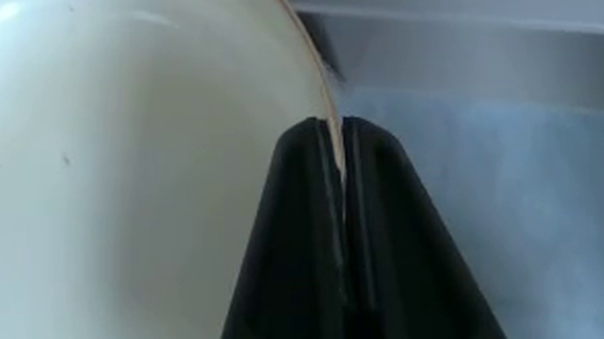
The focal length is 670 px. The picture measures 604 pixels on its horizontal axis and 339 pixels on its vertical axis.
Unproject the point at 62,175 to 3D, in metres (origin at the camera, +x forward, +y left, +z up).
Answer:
(0.167, 0.059, -0.001)

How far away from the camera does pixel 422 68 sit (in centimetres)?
79.8

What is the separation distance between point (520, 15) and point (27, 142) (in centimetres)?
43.7

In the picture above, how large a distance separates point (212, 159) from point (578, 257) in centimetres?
78.5

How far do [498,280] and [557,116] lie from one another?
0.730 feet

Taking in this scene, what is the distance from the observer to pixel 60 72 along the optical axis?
168mm

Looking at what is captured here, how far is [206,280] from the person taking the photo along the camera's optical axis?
0.504 feet

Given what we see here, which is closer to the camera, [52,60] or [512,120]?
[52,60]

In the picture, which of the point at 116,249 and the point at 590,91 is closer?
the point at 116,249

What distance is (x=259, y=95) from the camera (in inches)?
5.92

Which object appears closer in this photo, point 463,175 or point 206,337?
point 206,337

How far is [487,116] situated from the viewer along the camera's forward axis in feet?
2.928

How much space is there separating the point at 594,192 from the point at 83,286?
2.621 feet

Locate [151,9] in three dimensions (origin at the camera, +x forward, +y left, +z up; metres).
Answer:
(0.161, 0.036, 0.039)

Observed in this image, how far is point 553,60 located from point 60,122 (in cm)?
68.6

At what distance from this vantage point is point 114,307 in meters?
0.158

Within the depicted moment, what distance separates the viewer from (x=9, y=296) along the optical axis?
0.159 m

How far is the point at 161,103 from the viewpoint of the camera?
0.162m

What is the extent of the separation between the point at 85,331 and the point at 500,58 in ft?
2.277

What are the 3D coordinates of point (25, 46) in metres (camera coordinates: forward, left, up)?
(0.169, 0.070, 0.031)

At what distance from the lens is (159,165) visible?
0.530 feet
